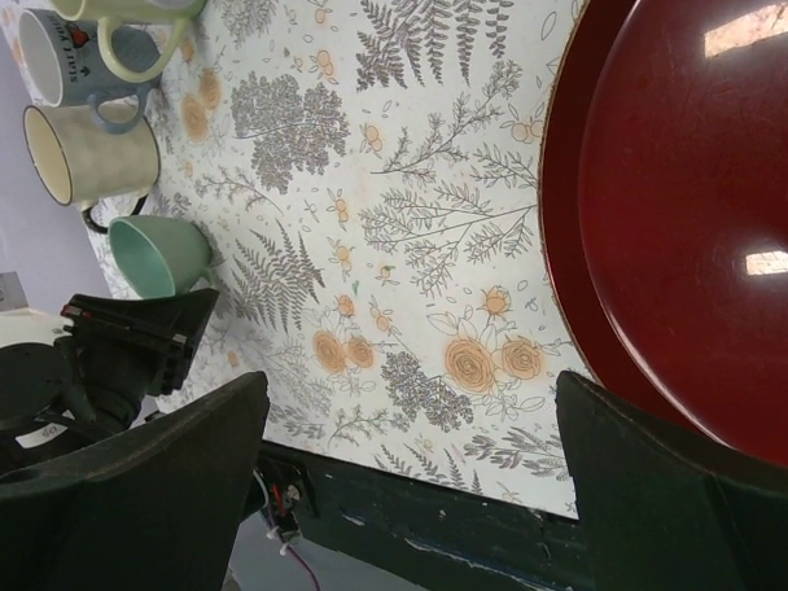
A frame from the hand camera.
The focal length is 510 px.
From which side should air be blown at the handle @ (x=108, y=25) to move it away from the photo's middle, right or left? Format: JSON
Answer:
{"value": "right"}
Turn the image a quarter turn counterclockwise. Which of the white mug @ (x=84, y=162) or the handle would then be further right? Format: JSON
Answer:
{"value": "the white mug"}
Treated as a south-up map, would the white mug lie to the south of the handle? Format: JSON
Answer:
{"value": "no"}
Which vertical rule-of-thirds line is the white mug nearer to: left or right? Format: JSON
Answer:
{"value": "left"}
